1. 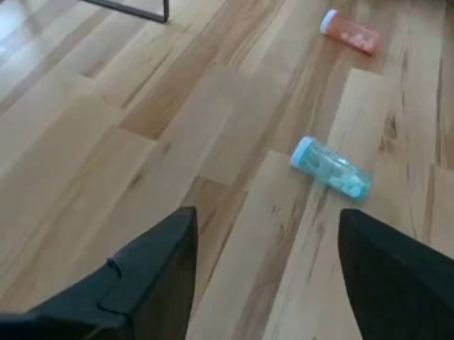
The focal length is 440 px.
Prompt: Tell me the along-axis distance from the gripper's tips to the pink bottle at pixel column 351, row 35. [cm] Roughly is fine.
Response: Approx. 39 centimetres

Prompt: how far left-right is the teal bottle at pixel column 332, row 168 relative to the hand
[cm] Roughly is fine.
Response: Right 6 centimetres

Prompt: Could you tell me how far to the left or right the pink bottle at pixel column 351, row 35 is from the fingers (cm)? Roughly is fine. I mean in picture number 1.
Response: Right 11 centimetres

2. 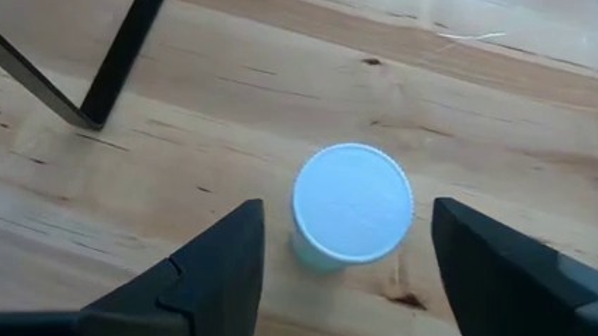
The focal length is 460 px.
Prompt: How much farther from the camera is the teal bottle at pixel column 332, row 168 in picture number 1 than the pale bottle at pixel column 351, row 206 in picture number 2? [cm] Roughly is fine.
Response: 24 centimetres

